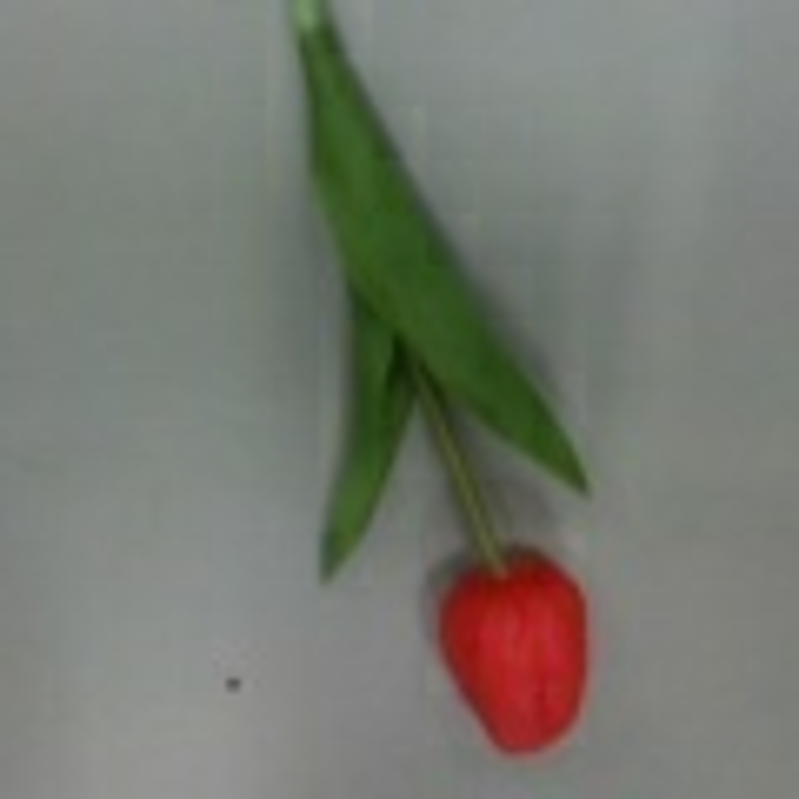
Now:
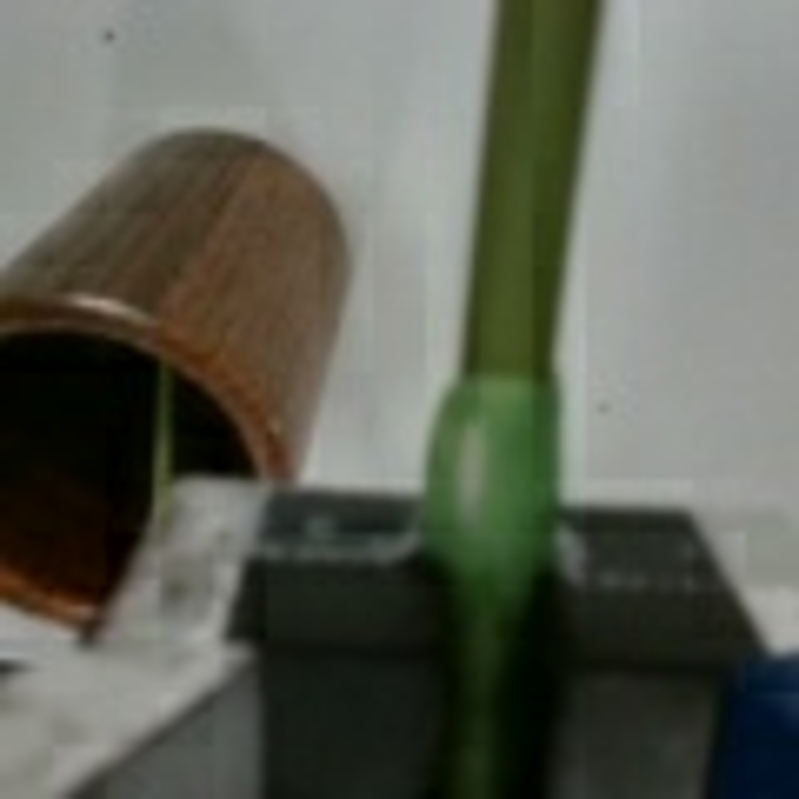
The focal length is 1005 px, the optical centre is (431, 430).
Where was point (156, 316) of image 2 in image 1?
out of view
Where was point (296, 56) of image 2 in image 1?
out of view
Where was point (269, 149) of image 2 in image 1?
out of view
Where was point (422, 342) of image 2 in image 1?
out of view
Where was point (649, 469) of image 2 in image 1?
out of view
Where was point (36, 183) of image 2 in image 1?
out of view
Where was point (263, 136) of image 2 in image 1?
out of view
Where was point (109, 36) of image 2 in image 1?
out of view
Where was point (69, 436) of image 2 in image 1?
out of view
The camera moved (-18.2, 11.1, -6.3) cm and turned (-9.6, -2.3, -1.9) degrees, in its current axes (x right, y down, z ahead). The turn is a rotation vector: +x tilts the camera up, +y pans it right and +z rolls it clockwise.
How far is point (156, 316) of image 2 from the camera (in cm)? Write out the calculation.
Same point in image 1: out of view, so can't triangulate
Estimated depth ≈ 21.1 cm
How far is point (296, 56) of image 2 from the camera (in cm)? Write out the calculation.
Same point in image 1: out of view, so can't triangulate
Estimated depth ≈ 32.8 cm
